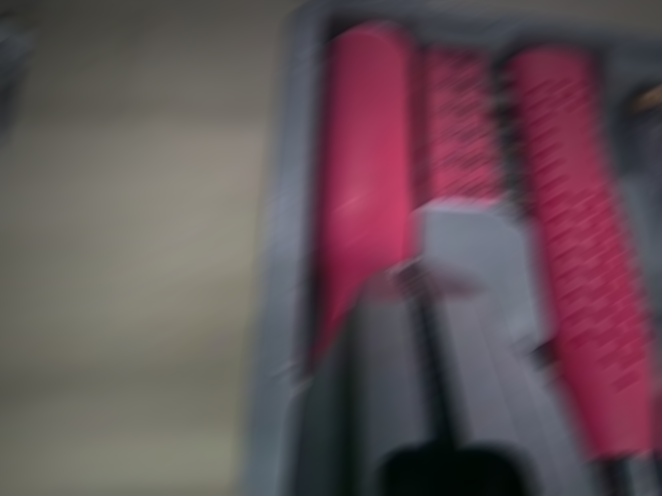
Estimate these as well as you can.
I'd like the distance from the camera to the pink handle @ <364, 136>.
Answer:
12.5 cm
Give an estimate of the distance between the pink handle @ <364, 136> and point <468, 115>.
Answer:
2.8 cm
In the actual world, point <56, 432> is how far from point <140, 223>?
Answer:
4.7 cm
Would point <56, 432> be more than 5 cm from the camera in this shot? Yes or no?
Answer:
Yes
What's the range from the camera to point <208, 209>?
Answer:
13.1 cm
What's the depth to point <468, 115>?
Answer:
13.1 cm
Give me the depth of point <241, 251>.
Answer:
12.7 cm
